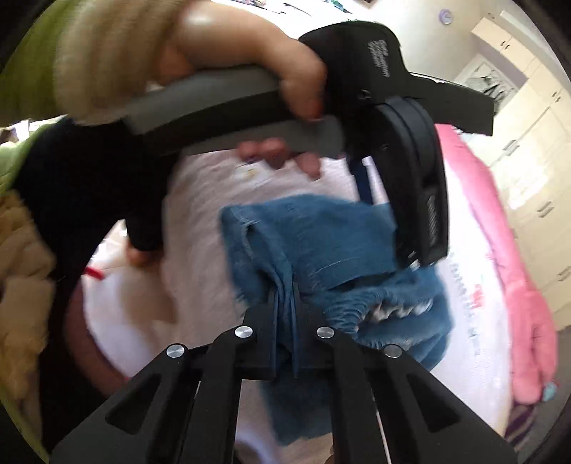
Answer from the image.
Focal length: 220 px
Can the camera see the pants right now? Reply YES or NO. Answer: YES
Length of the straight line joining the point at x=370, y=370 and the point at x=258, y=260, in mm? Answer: ~90 millimeters
